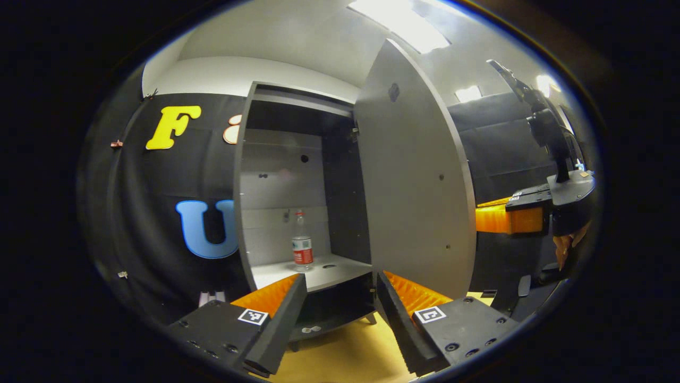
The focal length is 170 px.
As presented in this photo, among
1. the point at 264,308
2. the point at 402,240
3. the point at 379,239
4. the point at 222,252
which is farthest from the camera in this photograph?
the point at 222,252

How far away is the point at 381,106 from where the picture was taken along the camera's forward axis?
1.283 ft

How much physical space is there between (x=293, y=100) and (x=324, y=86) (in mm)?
1179

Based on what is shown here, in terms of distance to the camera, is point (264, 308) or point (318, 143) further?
point (318, 143)

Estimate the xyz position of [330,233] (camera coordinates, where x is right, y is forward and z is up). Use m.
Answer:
(-0.037, 0.720, -0.199)

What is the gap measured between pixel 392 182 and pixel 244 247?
1.210 feet

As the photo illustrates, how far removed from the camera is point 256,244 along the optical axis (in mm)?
561

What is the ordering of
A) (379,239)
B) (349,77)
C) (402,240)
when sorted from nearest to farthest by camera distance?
(402,240) → (379,239) → (349,77)

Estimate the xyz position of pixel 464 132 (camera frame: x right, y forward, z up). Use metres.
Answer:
(1.057, 1.061, 0.581)

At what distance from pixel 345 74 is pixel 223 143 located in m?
1.459

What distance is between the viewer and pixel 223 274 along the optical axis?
0.554m

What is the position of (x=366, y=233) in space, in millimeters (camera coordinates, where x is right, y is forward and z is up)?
(88, 510, -142)

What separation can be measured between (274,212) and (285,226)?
72 mm

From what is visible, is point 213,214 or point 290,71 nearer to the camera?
point 213,214

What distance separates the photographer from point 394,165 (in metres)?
0.377

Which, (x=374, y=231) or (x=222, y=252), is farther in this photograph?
(x=222, y=252)

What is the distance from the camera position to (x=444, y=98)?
4.629 ft

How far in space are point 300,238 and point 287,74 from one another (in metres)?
1.523

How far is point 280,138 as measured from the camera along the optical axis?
666 mm

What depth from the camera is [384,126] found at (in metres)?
0.394

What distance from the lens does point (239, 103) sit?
0.784 m

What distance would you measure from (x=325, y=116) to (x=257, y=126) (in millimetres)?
287

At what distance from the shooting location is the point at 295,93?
44.0cm
